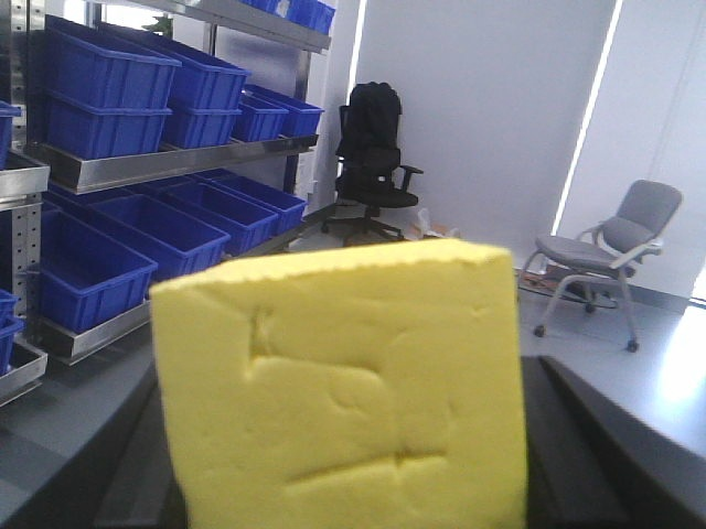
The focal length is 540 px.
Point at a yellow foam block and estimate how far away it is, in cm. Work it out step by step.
Position in the image: (343, 386)
Edge pixels: (163, 406), (520, 381)
Apparent span = √((520 - 163)² + (406 - 381)²) = 358 px
True span ≈ 5.1 cm
Depth = focal length · true span / apparent span = 540 · 5.1 / 358 = 7.7 cm
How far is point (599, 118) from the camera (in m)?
3.824
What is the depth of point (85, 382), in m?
1.865
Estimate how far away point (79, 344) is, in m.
1.710
